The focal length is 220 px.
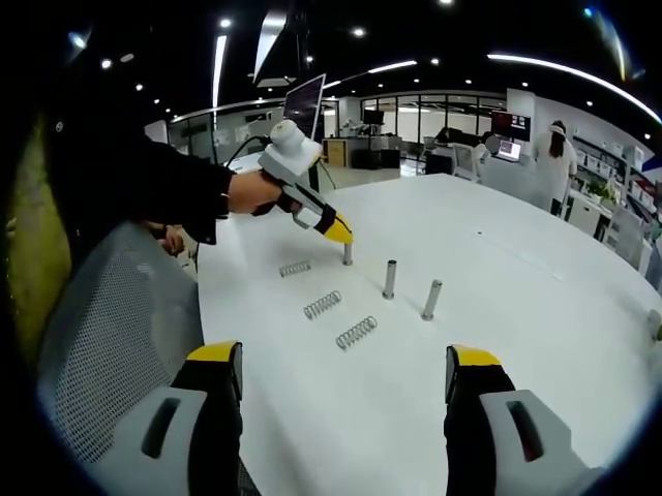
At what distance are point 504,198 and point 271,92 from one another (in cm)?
601.2

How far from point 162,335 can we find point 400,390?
29.0cm

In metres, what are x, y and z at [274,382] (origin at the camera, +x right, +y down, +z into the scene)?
(-0.067, 0.136, 0.190)

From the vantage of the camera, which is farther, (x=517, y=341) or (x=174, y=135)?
(x=174, y=135)

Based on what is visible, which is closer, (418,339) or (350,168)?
(418,339)

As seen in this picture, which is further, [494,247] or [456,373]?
[494,247]

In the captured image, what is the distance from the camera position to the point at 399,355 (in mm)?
215

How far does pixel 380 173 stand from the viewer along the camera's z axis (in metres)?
4.474

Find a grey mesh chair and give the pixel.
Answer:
(114, 342)

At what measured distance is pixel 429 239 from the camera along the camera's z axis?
1.429 feet

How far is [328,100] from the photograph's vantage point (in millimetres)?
5241

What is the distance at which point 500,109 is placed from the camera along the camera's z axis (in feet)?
11.410

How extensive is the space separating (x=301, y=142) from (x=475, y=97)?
6.285 metres

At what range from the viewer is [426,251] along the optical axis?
39.5 centimetres

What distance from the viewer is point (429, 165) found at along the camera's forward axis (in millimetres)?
4045

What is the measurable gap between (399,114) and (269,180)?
6.348m

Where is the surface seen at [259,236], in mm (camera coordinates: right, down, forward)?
(-183, -36, 474)

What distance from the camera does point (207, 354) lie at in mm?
82
